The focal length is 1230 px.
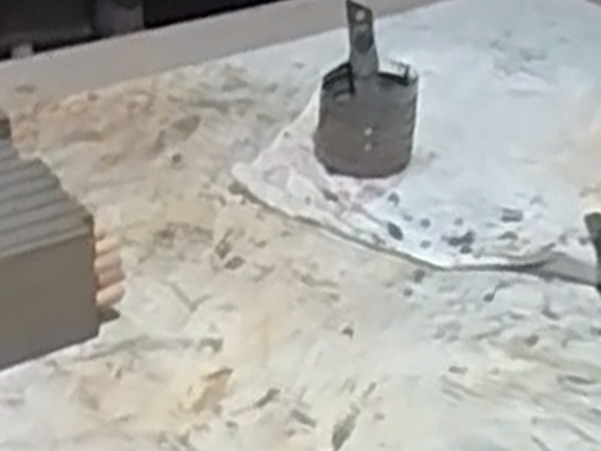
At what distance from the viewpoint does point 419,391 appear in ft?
2.068

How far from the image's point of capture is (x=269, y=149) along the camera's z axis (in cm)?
87.5

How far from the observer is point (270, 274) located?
73.2 cm

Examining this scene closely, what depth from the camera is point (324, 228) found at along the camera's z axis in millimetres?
778

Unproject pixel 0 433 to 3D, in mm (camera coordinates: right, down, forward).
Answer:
(-146, 101, 602)

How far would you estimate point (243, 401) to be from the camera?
0.627 metres

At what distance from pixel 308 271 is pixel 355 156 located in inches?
5.26

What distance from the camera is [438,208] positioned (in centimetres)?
79.7

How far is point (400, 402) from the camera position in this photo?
62.1 centimetres

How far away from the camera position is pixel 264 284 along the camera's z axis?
72.5cm

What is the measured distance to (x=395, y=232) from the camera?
77.4cm

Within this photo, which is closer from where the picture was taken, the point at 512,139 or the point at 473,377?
the point at 473,377

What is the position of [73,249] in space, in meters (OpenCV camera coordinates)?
(-0.122, 0.013, 0.661)

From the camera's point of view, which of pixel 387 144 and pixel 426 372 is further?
pixel 387 144

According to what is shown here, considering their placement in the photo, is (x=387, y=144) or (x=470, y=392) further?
(x=387, y=144)

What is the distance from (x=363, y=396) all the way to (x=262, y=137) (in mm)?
327

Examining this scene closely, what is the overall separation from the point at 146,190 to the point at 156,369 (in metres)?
0.219

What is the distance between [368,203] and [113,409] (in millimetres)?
249

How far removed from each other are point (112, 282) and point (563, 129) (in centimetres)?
36.3

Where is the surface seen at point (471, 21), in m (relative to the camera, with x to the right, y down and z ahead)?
(0.149, -0.178, 1.069)

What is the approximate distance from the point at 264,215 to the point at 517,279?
0.176 meters
